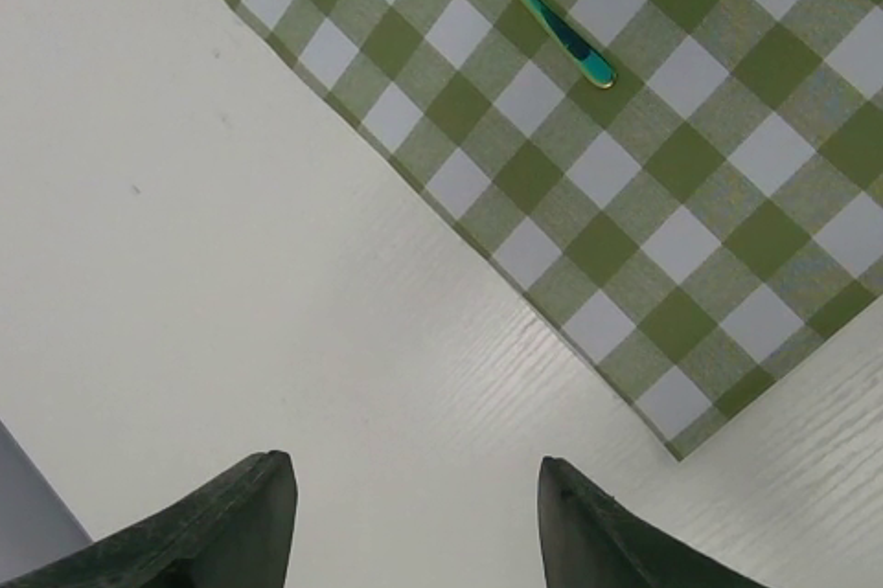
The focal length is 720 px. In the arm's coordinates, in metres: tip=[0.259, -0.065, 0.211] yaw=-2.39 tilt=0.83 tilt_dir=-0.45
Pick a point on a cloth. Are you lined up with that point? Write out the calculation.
Cloth: pixel (804, 124)
Where the gripper would land if lowered straight down: (588, 368)
Error right in the picture ≈ 0.085 m
Error up in the picture ≈ 0.104 m
Picture right, in the arm's axes = (cos(yaw), sin(yaw)) = (cos(-2.39), sin(-2.39)) = (-0.731, -0.683)
Picture up, in the arm's axes = (-sin(yaw), cos(yaw)) = (0.683, -0.731)
Move = error right × picture right + error up × picture up = 0.085 × (-0.731, -0.683) + 0.104 × (0.683, -0.731) = (0.009, -0.134) m
New position = tip + move = (0.259, -0.065) + (0.009, -0.134) = (0.268, -0.199) m
Length of the move = √(0.009² + (-0.134)²) = 0.134 m
Lined up (within 0.02 m)? 0.134 ≥ 0.02, so no
